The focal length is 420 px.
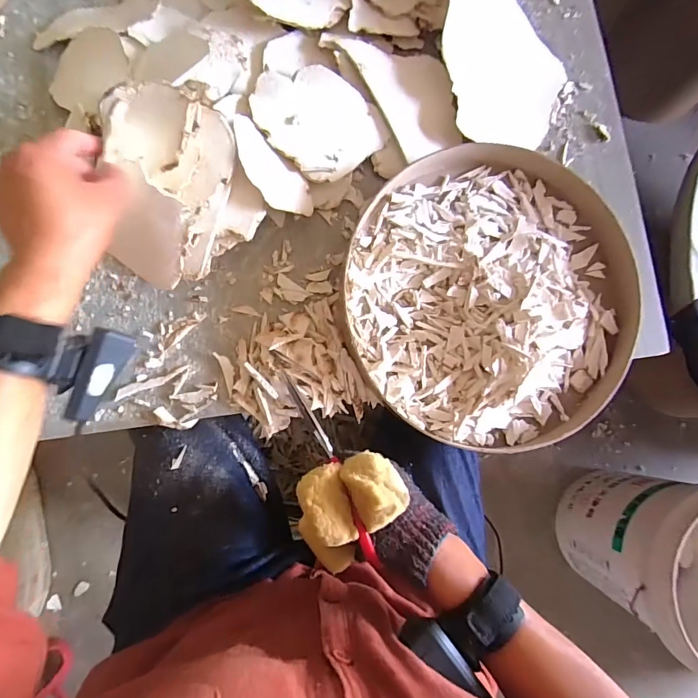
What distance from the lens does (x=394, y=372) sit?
1.367 feet

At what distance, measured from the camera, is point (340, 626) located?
30.4 centimetres

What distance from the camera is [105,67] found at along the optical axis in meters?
0.42

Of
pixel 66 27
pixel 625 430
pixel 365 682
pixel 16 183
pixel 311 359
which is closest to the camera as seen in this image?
pixel 365 682

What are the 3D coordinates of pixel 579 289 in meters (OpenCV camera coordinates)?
(0.247, -0.064, 0.448)

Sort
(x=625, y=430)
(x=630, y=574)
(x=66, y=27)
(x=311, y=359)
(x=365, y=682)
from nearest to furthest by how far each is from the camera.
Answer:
(x=365, y=682), (x=311, y=359), (x=66, y=27), (x=630, y=574), (x=625, y=430)

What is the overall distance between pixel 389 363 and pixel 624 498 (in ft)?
2.08

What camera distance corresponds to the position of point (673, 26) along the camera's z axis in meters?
0.88

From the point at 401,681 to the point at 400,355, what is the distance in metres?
0.26

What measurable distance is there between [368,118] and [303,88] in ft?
0.24

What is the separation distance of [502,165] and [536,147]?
0.216 feet

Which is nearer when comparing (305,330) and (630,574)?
(305,330)

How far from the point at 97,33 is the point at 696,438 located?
125.2 centimetres

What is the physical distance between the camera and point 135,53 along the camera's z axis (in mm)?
429

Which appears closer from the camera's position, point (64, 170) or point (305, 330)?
point (64, 170)

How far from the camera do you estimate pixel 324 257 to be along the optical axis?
0.45 metres

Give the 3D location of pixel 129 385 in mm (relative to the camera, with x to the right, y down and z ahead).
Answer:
(-221, 36, 420)

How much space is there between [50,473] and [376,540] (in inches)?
35.47

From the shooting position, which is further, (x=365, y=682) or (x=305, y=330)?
(x=305, y=330)

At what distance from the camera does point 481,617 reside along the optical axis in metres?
0.30

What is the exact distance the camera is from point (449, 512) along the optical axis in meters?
0.43

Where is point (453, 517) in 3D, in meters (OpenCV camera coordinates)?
(0.108, 0.174, 0.432)

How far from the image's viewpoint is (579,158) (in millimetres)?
488
